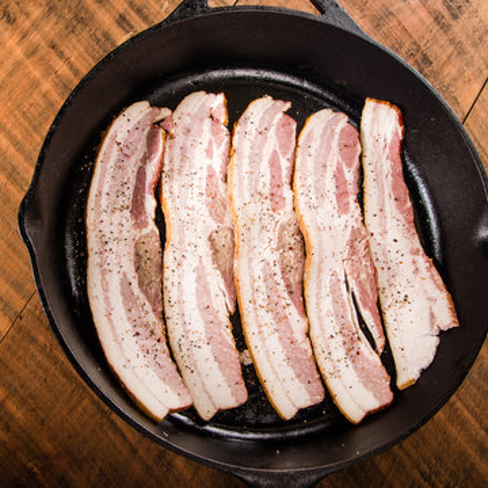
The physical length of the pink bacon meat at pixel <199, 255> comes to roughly 21.5 cm.
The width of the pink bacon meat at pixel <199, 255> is 4.5 cm.
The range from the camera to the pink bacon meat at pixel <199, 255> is 44.6 cm.
